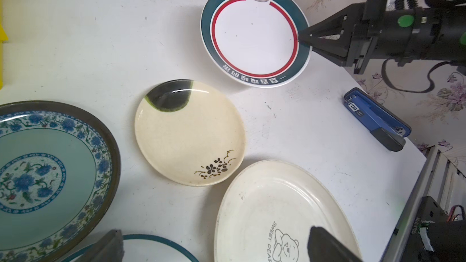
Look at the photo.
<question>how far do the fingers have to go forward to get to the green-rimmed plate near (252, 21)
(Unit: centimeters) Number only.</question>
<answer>30</answer>
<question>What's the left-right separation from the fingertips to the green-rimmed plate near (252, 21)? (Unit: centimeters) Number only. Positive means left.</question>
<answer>-6</answer>
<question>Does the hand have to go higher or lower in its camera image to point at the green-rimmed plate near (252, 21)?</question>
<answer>up</answer>
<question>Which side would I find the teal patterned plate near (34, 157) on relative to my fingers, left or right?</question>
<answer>left</answer>
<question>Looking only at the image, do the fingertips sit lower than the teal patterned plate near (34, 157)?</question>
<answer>yes</answer>
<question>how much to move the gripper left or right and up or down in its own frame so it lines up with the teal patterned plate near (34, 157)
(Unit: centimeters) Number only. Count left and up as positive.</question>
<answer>18, -2</answer>
